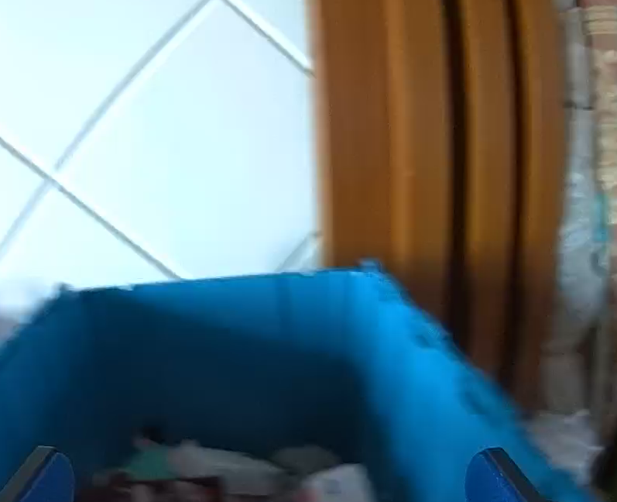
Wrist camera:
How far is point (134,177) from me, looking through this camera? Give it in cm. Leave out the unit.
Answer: 73.7
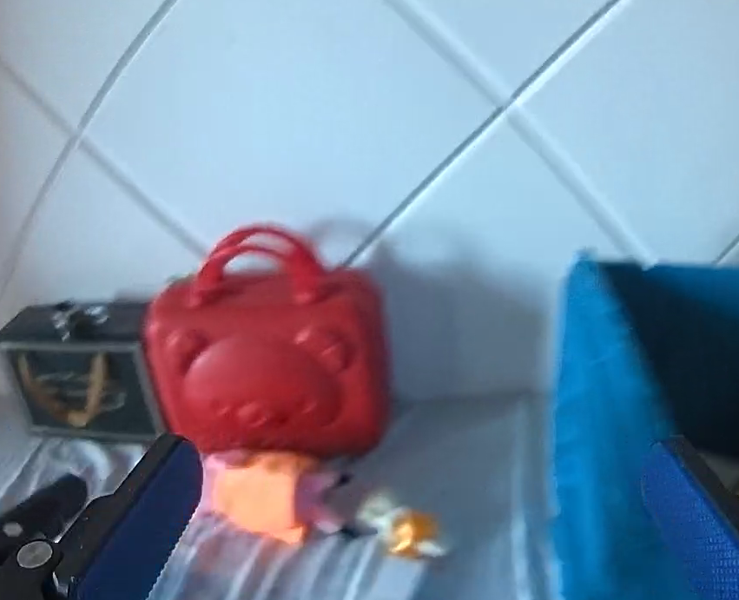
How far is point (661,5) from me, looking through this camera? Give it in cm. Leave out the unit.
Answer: 56.0
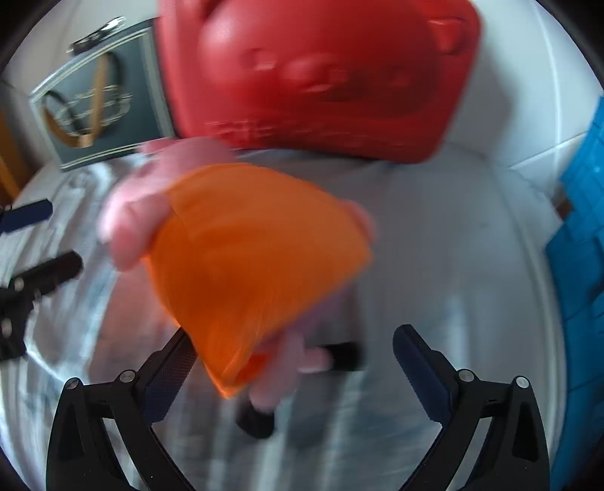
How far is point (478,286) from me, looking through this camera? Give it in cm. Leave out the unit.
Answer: 16.3
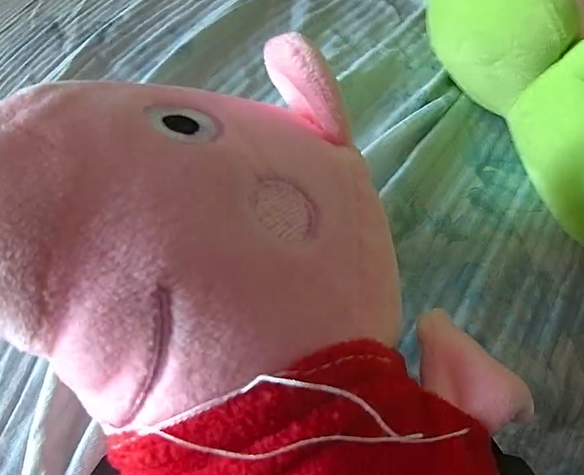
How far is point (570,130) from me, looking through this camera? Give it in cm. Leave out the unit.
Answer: 15.3
